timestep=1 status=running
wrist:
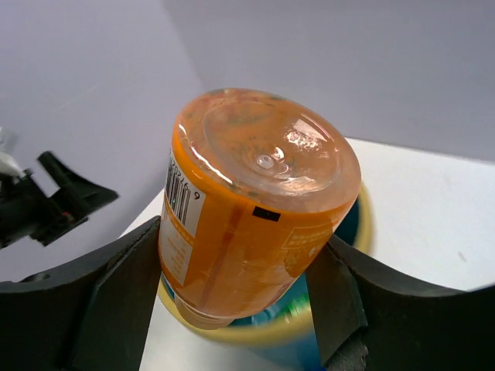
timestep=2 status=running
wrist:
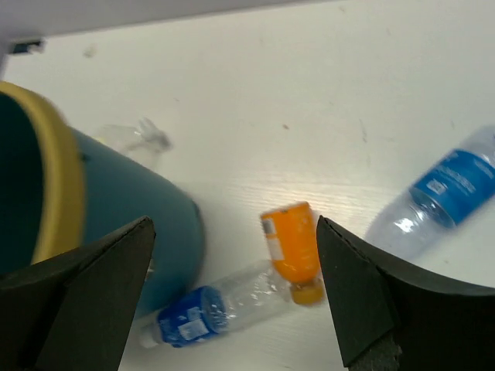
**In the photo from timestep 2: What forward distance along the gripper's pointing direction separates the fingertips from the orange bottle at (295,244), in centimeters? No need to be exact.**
9

